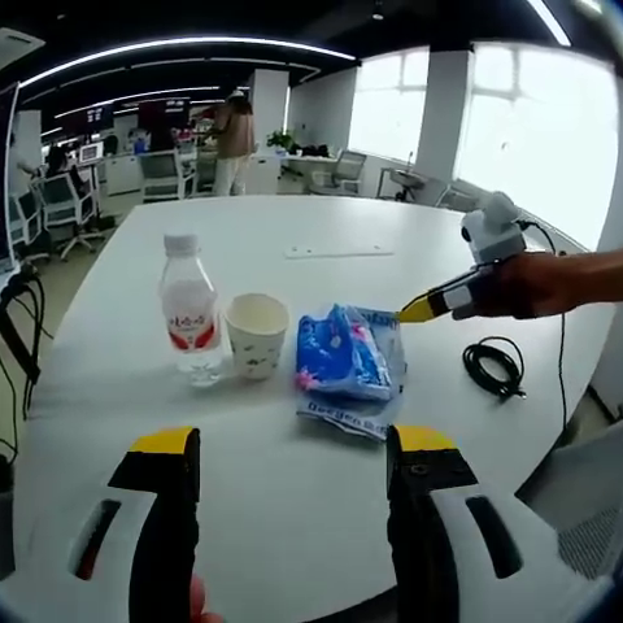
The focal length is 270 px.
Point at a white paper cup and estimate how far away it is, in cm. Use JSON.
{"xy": [255, 317], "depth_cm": 29.5}
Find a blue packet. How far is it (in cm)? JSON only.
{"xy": [342, 362], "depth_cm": 29.8}
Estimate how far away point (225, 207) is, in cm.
88.6
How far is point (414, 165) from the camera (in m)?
2.823
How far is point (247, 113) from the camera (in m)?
1.998
